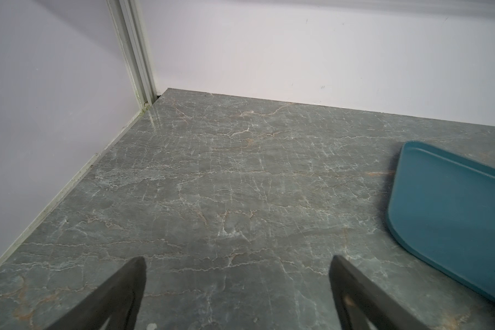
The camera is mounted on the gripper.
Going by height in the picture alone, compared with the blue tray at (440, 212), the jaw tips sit lower.
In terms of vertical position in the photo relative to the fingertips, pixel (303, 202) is further up.
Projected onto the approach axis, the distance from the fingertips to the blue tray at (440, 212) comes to 116 millimetres.
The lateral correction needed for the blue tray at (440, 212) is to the right.
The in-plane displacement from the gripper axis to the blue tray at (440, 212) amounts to 257 millimetres right and 67 millimetres down.
